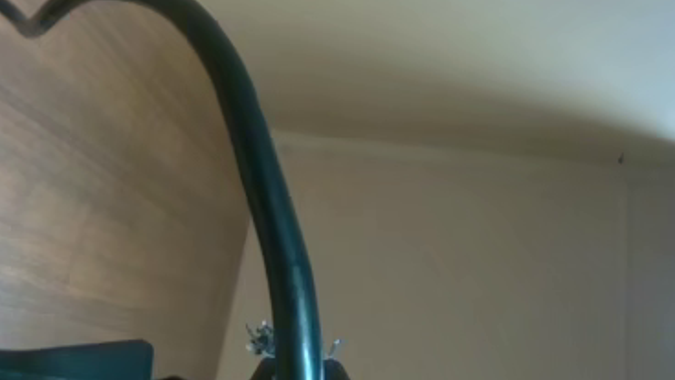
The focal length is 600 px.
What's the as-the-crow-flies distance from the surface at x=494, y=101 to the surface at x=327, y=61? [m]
0.258
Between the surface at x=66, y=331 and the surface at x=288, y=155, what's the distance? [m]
0.571
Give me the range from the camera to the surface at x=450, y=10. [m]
0.684
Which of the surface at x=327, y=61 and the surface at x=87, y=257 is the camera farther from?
surface at x=327, y=61
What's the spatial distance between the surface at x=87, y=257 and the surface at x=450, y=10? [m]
0.498
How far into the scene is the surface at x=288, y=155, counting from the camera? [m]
1.123
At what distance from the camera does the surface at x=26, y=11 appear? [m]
0.525
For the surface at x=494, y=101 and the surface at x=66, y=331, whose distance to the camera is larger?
surface at x=494, y=101
